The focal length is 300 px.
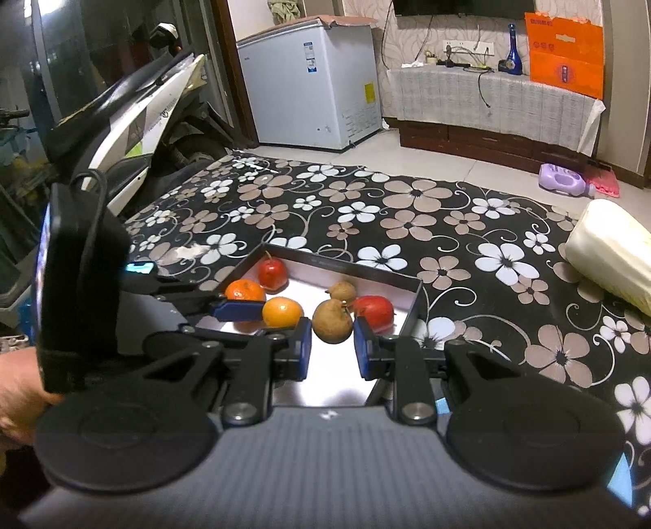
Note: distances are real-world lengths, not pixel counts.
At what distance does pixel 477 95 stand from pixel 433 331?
1.522 metres

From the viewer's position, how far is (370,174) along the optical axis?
0.506 metres

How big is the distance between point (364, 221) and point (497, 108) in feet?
4.526

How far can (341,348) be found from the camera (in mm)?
248

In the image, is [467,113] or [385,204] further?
[467,113]

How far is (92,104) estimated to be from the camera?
2.505 feet

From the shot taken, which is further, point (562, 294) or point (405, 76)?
point (405, 76)

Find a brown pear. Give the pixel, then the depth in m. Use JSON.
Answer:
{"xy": [332, 322], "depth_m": 0.142}

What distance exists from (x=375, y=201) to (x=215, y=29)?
2.237 meters

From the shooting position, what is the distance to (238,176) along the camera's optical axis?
1.974 ft

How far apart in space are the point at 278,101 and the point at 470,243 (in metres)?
1.929

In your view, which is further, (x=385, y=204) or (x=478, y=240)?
(x=385, y=204)

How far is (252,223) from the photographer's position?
17.33 inches

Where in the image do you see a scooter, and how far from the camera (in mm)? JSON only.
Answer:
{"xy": [134, 122], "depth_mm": 854}

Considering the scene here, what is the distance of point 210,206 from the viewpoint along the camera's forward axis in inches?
20.27

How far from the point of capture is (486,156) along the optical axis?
4.840 ft

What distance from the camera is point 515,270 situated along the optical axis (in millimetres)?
280

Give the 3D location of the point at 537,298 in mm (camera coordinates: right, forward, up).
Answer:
(206, 248, -47)

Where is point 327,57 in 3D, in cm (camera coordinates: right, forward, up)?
(-1.3, 147.0, 109.2)
